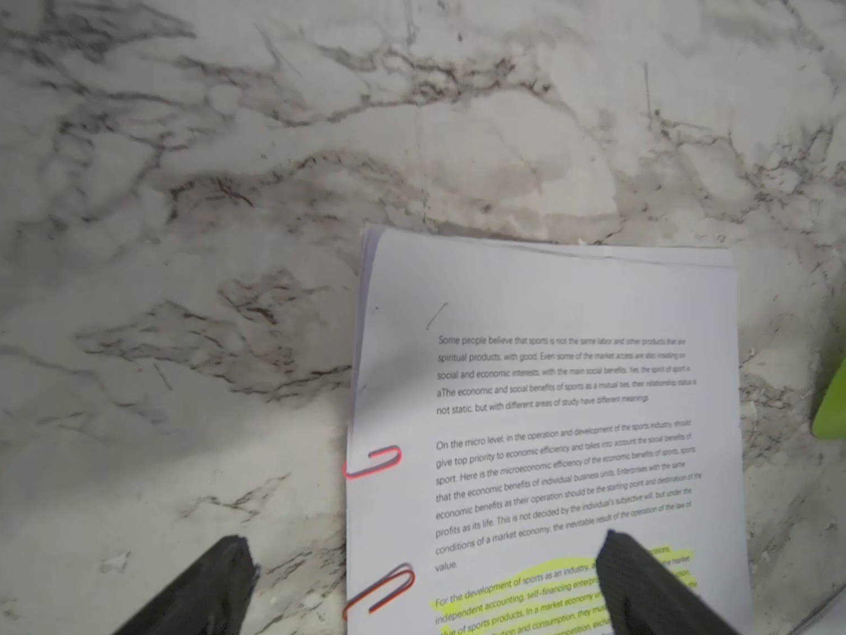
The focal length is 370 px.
**Tell the distance of the fingers tips to the red-pink paperclip near (391, 462). [inches] Leave out the unit.**
1.9

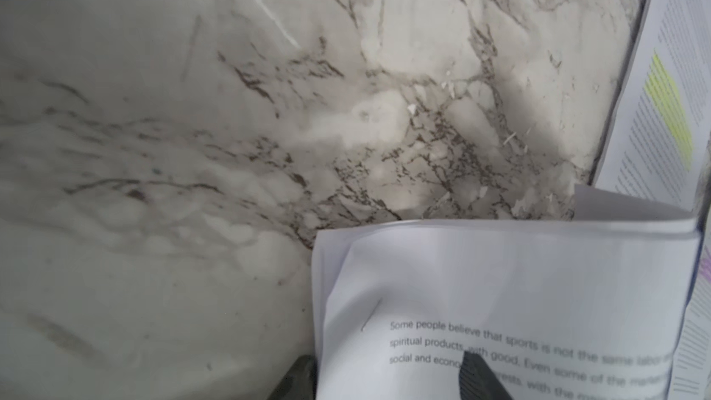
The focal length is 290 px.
**Tell the distance of the fingers tips to the page near (650, 166). [inches] Leave out the unit.**
10.6

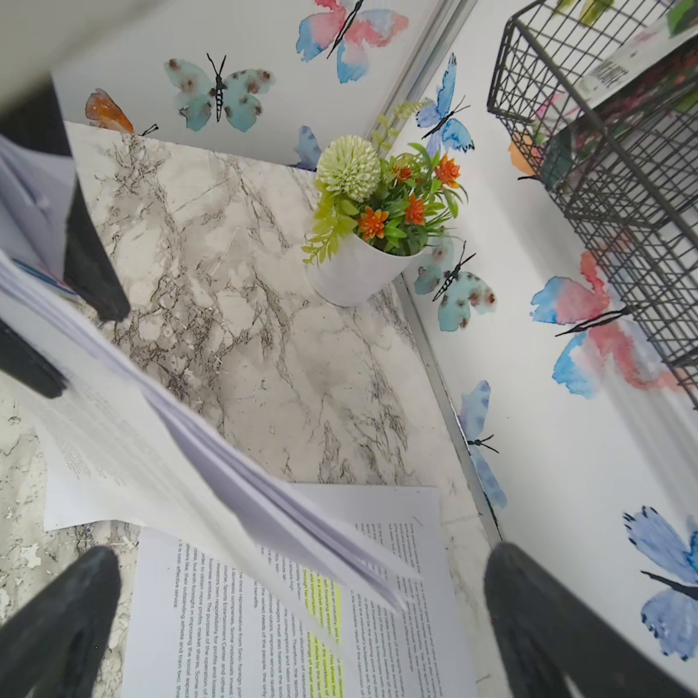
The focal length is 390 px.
**Tell the distance of the fingers tips to the potted plant. [inches] Leave out the unit.**
14.5

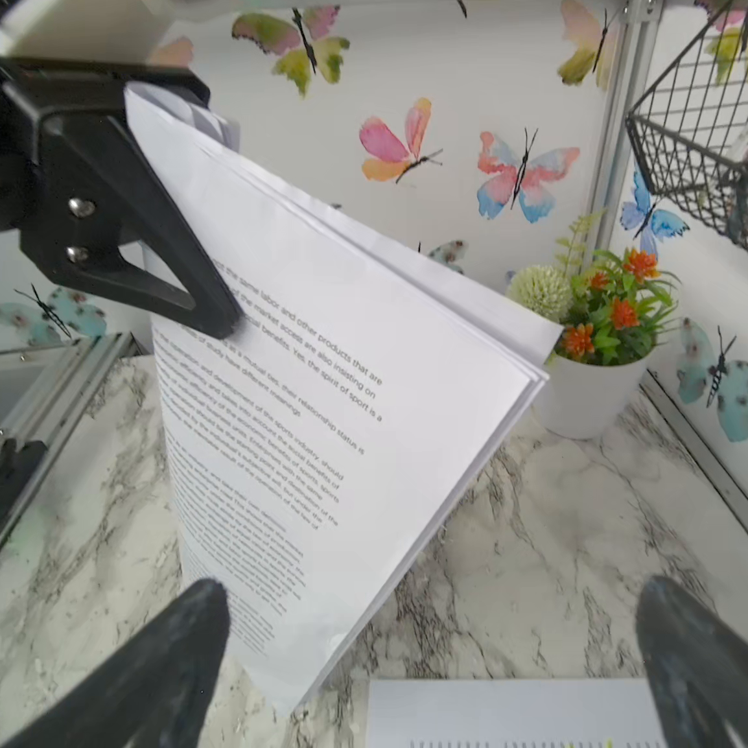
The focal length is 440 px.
**Tell the distance of the fingers tips to the potted plant. [inches] Leave out the unit.**
14.0

